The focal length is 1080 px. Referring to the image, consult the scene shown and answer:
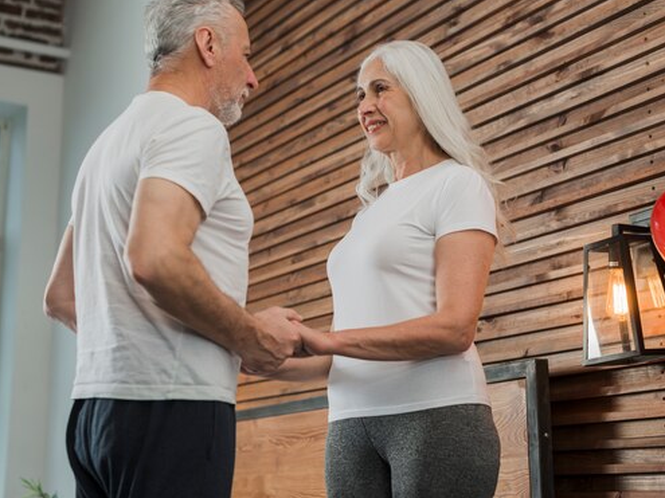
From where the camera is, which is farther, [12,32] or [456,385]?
[12,32]

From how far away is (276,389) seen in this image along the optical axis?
406cm

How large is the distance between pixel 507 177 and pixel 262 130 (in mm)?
1694

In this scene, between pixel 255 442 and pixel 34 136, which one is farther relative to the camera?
pixel 34 136

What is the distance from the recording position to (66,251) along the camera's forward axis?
1803 millimetres

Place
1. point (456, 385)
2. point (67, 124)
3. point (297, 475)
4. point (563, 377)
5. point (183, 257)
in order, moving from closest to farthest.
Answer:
point (183, 257) → point (456, 385) → point (563, 377) → point (297, 475) → point (67, 124)

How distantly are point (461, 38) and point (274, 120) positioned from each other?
1.27 metres

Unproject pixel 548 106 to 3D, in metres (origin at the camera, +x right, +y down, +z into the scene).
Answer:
(0.57, -0.38, 2.84)

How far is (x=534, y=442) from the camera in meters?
2.49

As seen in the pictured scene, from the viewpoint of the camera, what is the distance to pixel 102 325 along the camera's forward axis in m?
1.55

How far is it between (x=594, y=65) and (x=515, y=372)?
0.80 meters

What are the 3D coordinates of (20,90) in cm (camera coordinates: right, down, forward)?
(-192, -98, 668)

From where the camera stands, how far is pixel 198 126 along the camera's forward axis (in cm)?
155

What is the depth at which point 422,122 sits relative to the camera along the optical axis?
2052 millimetres

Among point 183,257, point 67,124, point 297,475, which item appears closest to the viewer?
point 183,257

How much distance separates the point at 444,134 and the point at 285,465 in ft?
5.70

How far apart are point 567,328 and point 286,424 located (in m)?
1.14

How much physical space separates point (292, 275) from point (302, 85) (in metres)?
0.75

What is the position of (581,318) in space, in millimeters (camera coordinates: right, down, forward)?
(607, 171, 2629)

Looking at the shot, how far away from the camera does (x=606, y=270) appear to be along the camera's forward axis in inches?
94.1

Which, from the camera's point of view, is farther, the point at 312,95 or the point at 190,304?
the point at 312,95

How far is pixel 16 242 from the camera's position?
6574mm

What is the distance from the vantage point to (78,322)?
5.31 ft
